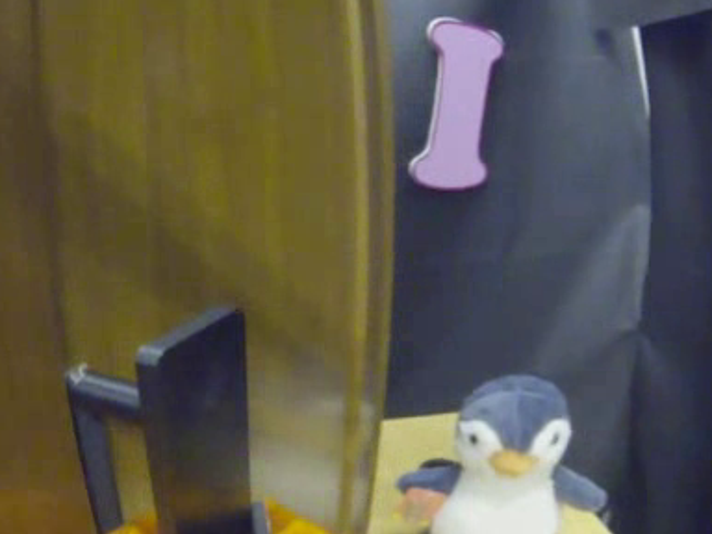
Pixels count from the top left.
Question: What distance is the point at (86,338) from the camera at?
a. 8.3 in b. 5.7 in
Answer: b

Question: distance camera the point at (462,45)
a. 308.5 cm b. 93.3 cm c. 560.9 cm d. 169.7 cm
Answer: b

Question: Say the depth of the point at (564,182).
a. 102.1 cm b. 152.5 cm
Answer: a

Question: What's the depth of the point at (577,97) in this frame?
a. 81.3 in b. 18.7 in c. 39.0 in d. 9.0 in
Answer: c

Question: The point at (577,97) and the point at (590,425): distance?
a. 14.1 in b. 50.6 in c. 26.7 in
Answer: c

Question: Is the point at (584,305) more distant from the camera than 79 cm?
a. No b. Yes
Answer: b

